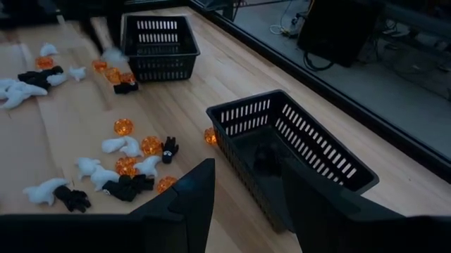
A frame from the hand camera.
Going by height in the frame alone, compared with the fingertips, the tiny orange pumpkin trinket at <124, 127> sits higher.
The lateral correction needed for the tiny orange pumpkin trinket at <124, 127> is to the left.
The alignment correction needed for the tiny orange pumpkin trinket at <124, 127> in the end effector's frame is 14.4 centimetres left and 4.7 centimetres down.
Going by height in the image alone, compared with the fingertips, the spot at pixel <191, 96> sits higher.
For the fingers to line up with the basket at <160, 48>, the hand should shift 14.1 centimetres left.
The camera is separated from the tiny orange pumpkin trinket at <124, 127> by 29.1 centimetres.
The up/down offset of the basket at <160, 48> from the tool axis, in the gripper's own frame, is 4.3 centimetres up.
